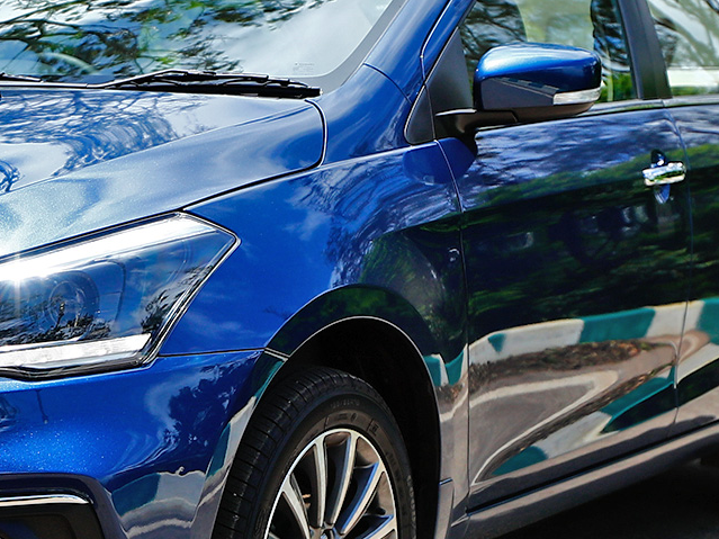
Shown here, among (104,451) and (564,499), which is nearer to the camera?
(104,451)

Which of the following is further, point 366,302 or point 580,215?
point 580,215

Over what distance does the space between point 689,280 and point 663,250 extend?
7.5 inches

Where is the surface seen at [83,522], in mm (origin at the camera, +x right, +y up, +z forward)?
(-429, -396, 2871)

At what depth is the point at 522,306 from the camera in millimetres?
3961

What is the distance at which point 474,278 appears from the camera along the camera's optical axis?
3.79m

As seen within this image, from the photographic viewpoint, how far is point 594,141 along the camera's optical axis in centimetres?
437

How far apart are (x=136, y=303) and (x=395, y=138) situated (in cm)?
89

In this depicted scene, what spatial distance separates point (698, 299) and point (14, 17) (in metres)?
1.87

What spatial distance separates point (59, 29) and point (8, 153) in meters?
0.92

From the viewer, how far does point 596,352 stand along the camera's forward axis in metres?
4.30

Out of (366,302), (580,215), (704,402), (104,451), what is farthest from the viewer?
(704,402)

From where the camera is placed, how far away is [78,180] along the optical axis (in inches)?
122

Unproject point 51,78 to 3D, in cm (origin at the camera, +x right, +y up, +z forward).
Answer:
(-64, 40, 384)

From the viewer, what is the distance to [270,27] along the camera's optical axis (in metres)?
3.93

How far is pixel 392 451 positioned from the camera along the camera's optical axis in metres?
3.57

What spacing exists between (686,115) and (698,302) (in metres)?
0.48

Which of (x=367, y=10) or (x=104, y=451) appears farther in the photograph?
(x=367, y=10)

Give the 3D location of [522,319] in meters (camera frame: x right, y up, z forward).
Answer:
(0.34, -0.10, 3.96)

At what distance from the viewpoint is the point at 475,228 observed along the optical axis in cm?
381

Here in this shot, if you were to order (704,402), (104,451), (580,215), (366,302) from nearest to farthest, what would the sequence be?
(104,451) → (366,302) → (580,215) → (704,402)

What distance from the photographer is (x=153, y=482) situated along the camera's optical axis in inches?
116

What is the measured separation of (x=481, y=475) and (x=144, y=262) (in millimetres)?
1169
